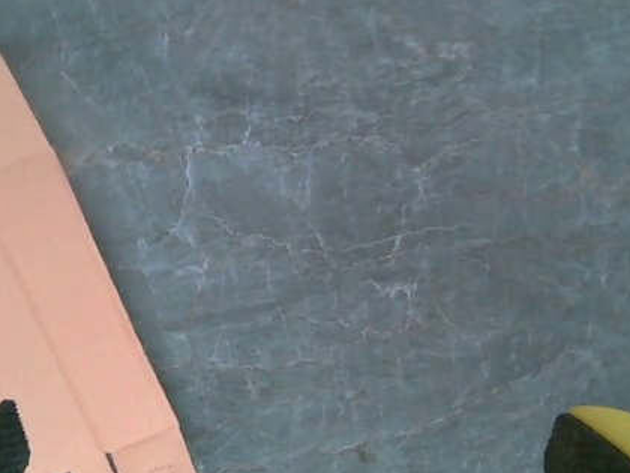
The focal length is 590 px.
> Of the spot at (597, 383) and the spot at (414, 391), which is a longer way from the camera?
spot at (597, 383)
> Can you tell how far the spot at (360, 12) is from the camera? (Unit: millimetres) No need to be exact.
345
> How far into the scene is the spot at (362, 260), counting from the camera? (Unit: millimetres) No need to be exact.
354
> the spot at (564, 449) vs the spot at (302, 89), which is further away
spot at (302, 89)
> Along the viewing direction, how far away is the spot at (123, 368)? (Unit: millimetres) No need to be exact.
284
